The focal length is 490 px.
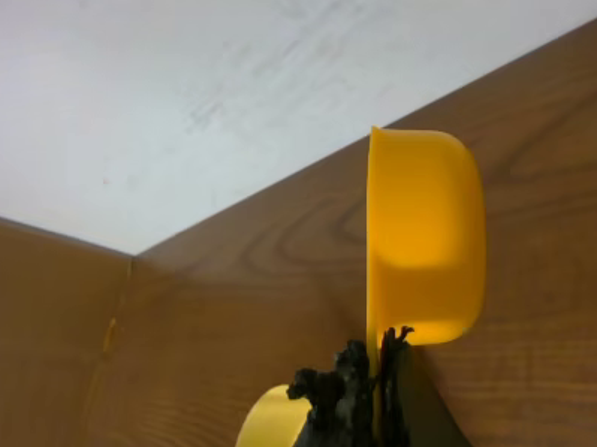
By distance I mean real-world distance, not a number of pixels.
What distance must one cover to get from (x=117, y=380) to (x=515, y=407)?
31.17 inches

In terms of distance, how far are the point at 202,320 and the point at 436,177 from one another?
646 mm

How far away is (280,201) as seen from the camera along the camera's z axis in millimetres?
644

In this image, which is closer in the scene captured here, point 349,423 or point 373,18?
point 349,423

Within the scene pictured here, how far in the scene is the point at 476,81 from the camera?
1.377 feet

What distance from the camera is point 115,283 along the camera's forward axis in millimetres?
1073

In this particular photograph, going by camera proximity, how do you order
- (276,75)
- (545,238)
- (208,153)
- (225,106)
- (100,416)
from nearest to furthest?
(545,238)
(276,75)
(225,106)
(208,153)
(100,416)

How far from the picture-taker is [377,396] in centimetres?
7.5

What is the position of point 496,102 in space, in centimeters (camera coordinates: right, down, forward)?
(16.8, -10.3, 39.2)

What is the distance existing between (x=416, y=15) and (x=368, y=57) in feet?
0.20

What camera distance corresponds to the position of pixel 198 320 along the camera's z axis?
2.394ft

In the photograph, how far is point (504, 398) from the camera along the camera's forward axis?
30.3cm

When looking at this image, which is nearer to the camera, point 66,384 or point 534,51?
point 534,51

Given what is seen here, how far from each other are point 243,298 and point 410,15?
0.41m

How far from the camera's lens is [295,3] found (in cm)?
38.0

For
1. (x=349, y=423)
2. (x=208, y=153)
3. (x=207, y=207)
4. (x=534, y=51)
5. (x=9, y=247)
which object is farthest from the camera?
(x=9, y=247)

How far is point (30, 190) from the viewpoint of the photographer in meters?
0.85

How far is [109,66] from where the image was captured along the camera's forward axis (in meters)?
0.50

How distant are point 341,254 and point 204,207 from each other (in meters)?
0.35

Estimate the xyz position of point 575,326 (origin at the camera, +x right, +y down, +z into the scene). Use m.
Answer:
(0.170, 0.064, 0.280)

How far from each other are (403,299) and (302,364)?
1.346ft

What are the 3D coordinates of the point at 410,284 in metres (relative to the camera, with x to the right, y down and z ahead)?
(0.024, 0.013, 0.103)

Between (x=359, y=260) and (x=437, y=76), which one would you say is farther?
(x=359, y=260)
